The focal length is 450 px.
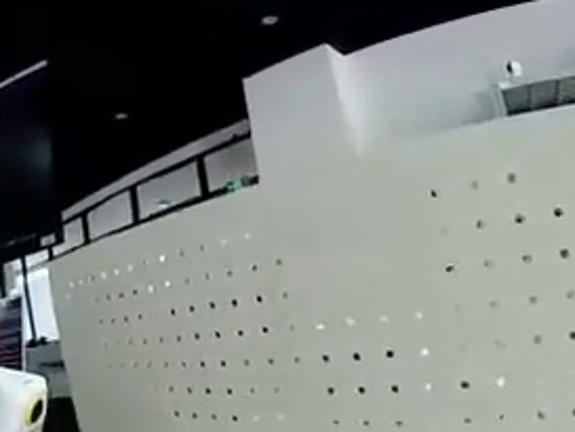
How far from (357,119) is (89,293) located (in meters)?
2.672

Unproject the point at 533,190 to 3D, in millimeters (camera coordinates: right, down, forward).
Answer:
(154, -21, 251)

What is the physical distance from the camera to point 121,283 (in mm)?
448

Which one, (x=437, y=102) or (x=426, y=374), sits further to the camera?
(x=437, y=102)

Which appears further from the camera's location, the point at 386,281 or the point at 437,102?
the point at 437,102

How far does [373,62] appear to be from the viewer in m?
2.970

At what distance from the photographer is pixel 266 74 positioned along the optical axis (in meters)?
3.187

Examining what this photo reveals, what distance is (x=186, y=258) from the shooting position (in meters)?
0.397

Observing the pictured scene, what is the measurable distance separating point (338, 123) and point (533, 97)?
125.3 centimetres

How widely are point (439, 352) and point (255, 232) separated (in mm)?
169

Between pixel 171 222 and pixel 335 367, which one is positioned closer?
pixel 335 367

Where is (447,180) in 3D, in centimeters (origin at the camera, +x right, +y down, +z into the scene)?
(10.5, -2.6, 28.1)

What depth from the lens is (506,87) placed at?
1993 millimetres

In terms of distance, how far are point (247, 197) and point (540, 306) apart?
0.235 m

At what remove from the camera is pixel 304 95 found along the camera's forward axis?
300.8 cm

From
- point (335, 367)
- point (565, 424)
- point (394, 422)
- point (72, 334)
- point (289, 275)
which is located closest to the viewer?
point (565, 424)

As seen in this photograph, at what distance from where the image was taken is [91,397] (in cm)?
48.8

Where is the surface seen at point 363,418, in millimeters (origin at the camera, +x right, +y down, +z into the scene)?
(58, 148, 304)

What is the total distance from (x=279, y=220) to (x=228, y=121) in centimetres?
374.8

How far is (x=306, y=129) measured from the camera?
9.807ft

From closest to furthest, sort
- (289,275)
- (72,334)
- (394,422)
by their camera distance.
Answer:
(394,422) < (289,275) < (72,334)

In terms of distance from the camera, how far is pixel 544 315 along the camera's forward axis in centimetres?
24.3

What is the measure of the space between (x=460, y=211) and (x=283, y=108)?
292.1 cm
